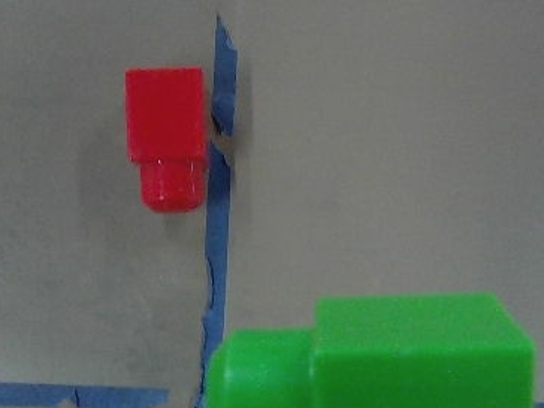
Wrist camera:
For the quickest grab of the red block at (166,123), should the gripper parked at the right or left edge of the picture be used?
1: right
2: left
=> 2
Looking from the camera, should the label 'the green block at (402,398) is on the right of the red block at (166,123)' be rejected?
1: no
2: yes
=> 1
